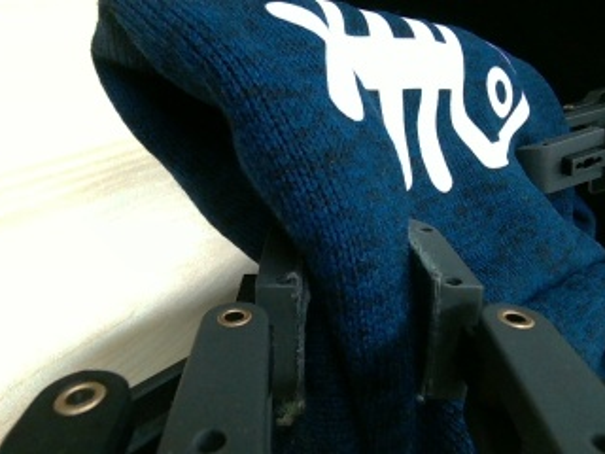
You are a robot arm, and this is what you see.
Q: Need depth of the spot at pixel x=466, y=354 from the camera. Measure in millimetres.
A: 74
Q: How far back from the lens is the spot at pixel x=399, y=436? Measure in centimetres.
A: 8
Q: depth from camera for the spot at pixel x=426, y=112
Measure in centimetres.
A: 14
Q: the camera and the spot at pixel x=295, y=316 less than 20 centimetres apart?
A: yes
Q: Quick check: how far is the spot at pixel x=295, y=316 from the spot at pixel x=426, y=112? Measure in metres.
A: 0.09
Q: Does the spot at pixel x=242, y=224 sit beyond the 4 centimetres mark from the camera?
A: yes
